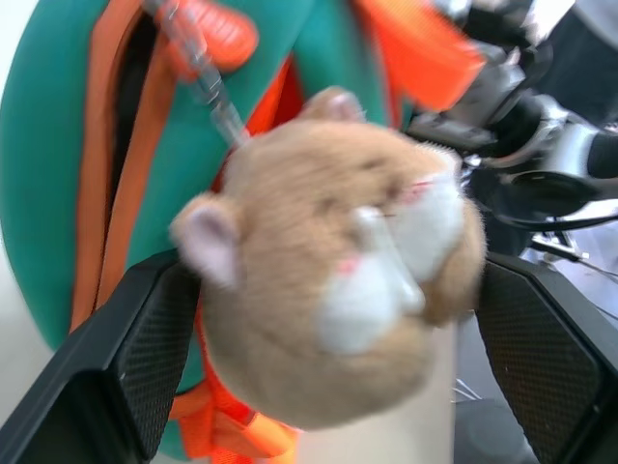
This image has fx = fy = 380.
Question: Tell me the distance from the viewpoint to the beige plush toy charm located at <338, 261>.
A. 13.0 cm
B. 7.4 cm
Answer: B.

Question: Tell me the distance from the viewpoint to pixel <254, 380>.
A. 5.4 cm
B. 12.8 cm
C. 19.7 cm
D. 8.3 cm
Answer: D.

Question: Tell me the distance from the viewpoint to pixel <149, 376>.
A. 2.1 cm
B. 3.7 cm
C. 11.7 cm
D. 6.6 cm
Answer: D.

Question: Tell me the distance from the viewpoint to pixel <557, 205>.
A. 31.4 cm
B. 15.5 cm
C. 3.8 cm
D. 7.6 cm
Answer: A.

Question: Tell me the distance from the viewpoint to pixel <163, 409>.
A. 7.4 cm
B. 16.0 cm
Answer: A.

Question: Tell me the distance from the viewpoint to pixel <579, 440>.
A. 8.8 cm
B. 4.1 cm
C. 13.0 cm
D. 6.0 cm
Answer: D.

